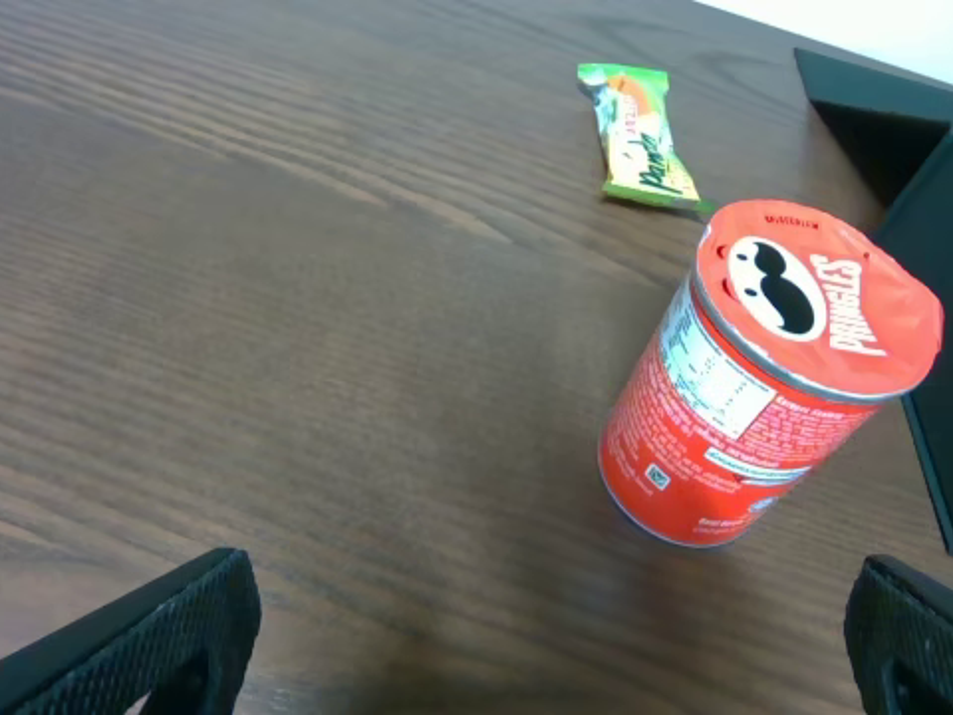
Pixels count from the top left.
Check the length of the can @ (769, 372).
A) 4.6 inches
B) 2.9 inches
A) 4.6 inches
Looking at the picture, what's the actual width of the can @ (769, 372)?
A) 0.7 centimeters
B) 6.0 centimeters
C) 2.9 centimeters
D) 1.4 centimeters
B) 6.0 centimeters
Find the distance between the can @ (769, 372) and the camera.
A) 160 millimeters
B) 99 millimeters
A) 160 millimeters
